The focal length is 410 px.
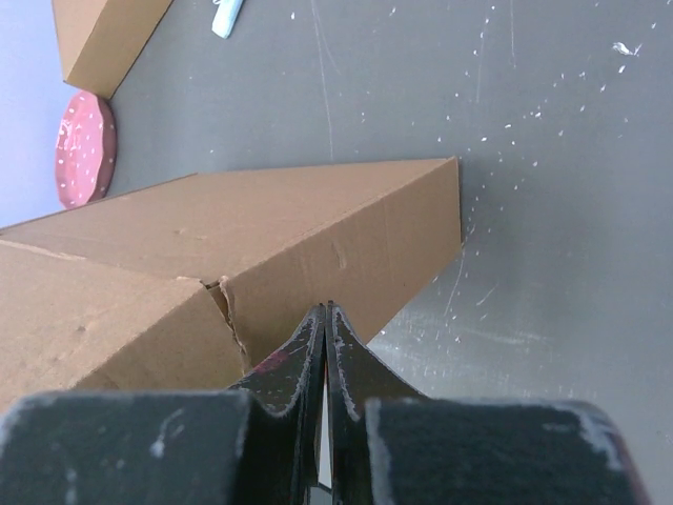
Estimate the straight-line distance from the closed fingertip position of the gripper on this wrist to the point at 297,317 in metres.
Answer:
0.011

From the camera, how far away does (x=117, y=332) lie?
10.5cm

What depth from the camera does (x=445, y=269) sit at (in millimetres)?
273

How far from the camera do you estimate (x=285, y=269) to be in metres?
0.142

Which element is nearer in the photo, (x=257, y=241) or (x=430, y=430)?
(x=430, y=430)

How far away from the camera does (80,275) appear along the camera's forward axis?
150 mm

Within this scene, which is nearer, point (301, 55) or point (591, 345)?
point (591, 345)

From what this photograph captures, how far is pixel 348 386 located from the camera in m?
0.078

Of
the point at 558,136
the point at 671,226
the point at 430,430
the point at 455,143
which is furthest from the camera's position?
the point at 455,143

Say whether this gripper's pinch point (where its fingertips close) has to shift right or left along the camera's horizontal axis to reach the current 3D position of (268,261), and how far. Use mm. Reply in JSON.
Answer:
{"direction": "left", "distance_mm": 19}

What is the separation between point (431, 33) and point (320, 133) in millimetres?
114

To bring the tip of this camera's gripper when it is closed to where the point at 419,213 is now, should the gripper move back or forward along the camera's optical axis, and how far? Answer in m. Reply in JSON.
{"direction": "forward", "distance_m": 0.071}

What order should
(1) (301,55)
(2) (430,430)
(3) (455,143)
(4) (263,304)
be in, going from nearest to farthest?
(2) (430,430), (4) (263,304), (3) (455,143), (1) (301,55)

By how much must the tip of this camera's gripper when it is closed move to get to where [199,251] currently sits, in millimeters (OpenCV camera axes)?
(-47, -22, 4)

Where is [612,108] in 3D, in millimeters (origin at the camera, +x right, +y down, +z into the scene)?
(147, -78, 216)

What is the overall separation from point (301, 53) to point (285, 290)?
295mm

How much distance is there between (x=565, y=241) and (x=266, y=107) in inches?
11.29

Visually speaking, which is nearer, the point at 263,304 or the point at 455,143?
the point at 263,304

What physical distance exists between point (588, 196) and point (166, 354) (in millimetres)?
222

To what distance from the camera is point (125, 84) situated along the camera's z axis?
1.936 feet

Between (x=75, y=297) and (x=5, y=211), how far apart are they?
2.325 feet

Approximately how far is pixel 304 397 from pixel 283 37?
0.386 meters

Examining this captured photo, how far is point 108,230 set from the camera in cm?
21.0

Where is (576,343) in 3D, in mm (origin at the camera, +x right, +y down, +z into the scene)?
(131, 48, 223)

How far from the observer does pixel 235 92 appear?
16.69 inches

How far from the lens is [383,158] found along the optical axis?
0.307 metres

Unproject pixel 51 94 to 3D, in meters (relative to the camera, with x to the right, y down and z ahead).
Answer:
(-0.491, -0.279, 0.701)
